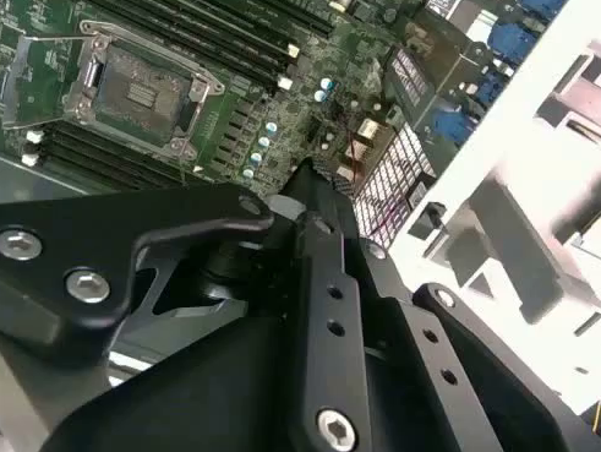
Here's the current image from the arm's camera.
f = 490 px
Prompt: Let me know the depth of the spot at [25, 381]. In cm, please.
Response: 6.7 cm

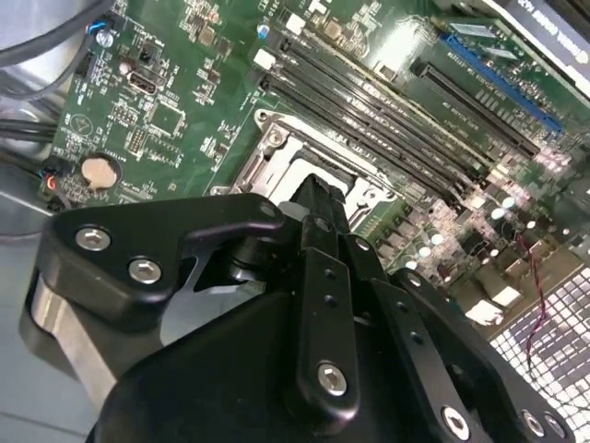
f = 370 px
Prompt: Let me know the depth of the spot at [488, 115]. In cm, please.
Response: 20.2 cm

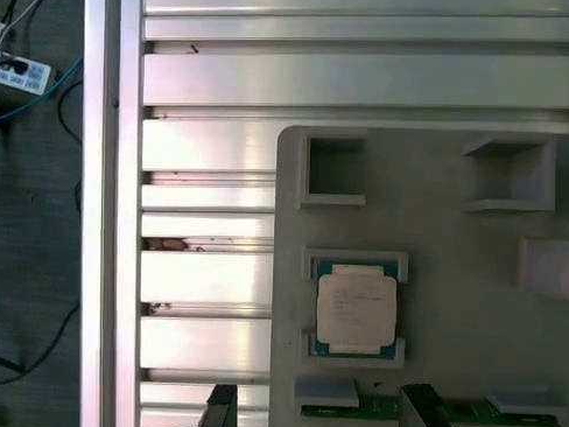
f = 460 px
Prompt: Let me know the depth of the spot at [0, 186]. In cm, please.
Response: 114.7 cm

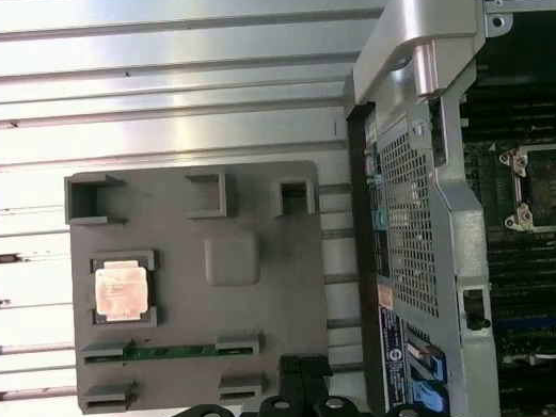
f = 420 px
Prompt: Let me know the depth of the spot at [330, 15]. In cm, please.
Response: 38.7 cm

